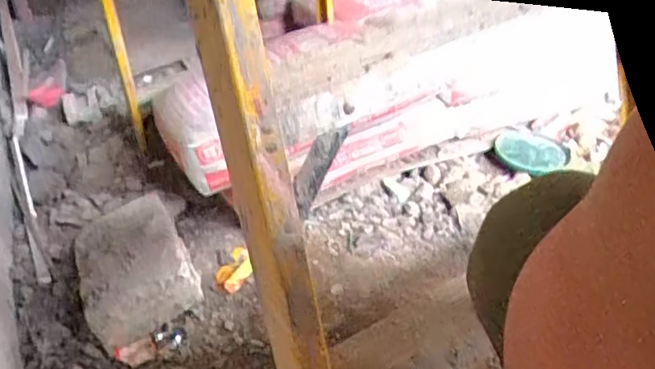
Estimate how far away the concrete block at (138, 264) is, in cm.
111.8
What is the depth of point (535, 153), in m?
1.321
